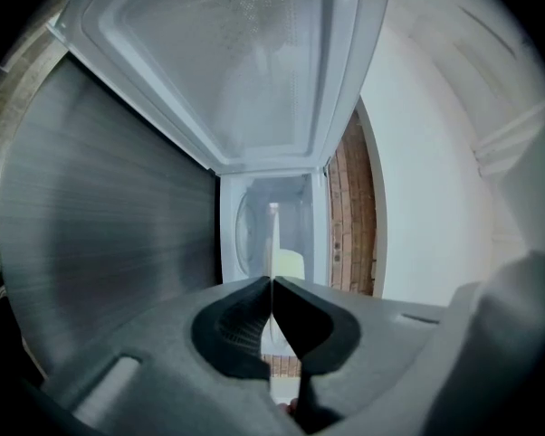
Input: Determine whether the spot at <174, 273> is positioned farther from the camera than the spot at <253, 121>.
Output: Yes.
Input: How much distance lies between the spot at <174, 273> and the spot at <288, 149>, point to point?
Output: 27cm.
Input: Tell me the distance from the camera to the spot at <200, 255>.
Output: 25cm.
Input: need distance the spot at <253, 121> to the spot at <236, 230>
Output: 22cm.
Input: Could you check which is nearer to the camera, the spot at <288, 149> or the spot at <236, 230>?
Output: The spot at <288, 149>.
